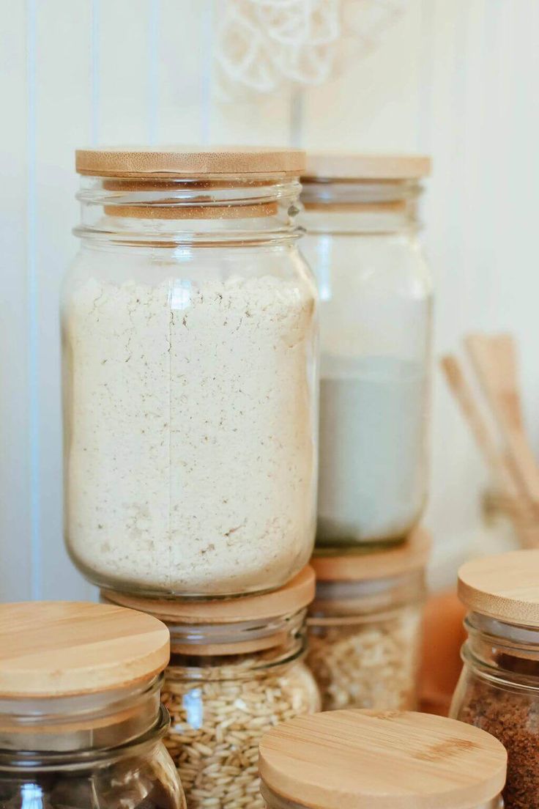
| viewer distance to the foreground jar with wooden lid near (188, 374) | 61.9 cm. |
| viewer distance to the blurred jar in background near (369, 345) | 75.3 cm. |
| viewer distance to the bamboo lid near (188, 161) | 61.1 cm. |
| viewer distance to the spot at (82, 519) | 65.1 cm. |
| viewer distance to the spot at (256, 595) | 65.5 cm. |
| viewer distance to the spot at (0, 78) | 70.3 cm. |
